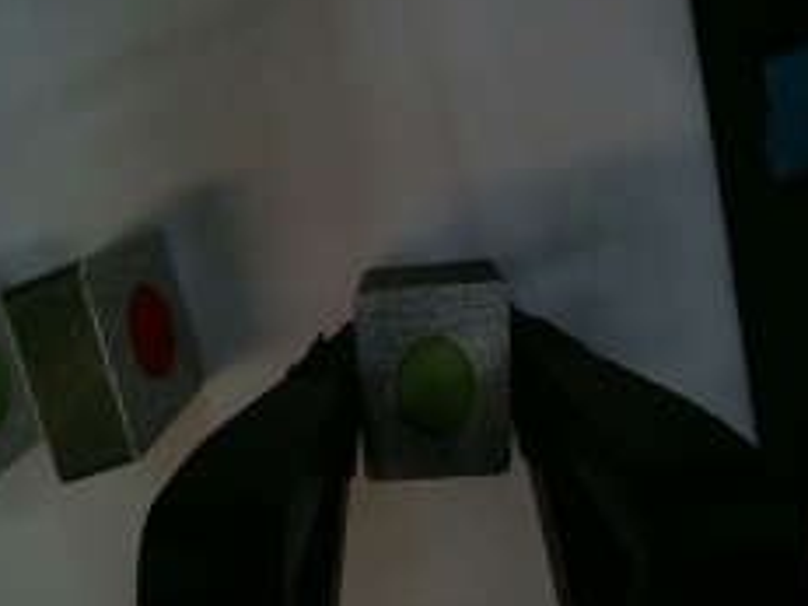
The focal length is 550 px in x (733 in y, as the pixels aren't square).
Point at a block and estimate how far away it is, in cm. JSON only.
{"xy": [431, 341], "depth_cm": 11.9}
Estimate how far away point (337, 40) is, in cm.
13.7
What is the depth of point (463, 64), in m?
0.136
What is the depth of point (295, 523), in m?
0.076
